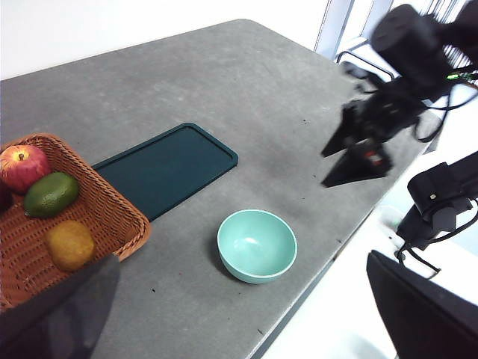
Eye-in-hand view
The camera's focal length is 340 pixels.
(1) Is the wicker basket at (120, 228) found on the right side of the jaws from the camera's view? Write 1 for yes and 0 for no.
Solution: 0
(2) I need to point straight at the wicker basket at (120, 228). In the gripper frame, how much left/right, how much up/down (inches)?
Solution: 7.3 left and 6.9 down
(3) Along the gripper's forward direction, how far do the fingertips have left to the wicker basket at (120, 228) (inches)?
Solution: 13.6
